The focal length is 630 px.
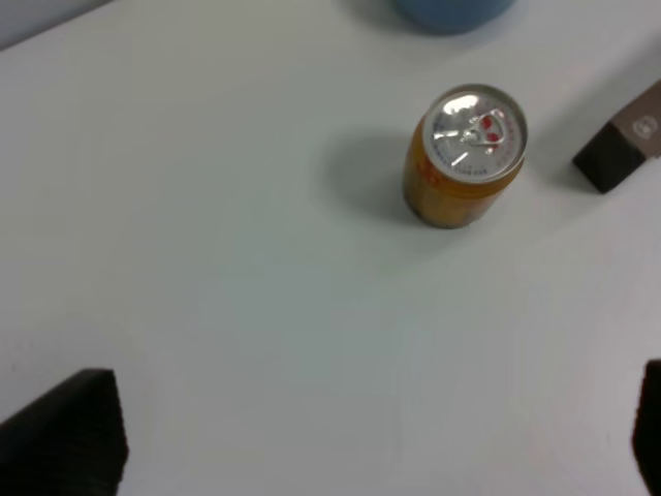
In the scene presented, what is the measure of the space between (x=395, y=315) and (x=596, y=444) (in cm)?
13.4

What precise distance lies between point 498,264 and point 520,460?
115 mm

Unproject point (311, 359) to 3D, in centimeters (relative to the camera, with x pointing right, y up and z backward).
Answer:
(-1.1, -6.9, -37.7)

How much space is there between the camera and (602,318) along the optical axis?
38.2cm

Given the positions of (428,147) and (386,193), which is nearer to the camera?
(428,147)

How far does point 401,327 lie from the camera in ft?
1.254

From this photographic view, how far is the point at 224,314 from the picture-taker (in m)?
0.386

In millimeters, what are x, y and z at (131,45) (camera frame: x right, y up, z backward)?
(-138, 139, -443)

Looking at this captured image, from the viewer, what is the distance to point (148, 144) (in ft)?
1.381

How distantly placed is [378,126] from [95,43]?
0.207 metres

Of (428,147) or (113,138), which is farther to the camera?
(113,138)

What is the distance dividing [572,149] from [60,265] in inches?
13.28

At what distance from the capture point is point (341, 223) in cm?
40.2

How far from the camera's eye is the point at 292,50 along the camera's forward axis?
0.441 metres

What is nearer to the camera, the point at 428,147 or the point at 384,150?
the point at 428,147

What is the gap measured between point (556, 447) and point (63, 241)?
323 millimetres

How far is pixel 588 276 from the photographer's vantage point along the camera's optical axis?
390 mm

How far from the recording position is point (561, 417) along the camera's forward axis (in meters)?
0.365

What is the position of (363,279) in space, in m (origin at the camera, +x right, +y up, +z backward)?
(0.021, -0.022, -0.391)

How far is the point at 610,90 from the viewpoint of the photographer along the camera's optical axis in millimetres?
428

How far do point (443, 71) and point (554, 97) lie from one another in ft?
0.249
